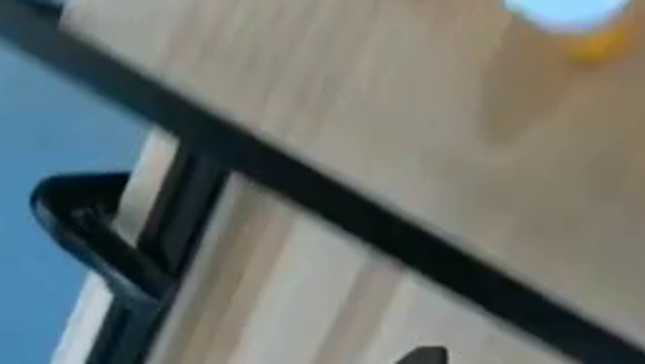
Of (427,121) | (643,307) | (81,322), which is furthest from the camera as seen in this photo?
(81,322)

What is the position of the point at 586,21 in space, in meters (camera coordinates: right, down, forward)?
(0.047, -0.029, 0.140)

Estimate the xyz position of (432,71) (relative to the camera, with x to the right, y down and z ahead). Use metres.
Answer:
(0.029, -0.029, 0.214)

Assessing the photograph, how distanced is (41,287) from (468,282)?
4.674ft

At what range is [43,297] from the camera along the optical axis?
150.6 centimetres

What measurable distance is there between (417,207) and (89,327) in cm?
25.7

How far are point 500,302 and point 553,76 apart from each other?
61 mm

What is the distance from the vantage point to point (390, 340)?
0.37m

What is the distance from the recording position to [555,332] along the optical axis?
0.18 m

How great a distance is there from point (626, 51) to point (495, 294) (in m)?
0.07

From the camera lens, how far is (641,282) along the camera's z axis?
0.19 m

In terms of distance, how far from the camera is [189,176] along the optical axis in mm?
402

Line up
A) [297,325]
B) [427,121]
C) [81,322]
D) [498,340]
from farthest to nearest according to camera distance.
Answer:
[81,322]
[297,325]
[498,340]
[427,121]

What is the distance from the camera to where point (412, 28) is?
216 mm

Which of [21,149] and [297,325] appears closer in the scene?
[297,325]

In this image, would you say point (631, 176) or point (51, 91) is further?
point (51, 91)

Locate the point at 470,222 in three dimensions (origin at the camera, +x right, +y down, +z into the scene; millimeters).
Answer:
(39, 10, 211)

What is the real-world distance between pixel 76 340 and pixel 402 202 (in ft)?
0.86

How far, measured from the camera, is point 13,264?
1.53m

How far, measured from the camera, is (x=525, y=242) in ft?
0.67

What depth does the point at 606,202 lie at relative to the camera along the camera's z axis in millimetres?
196

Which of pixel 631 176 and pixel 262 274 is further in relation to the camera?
pixel 262 274

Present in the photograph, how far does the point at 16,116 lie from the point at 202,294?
1204 mm
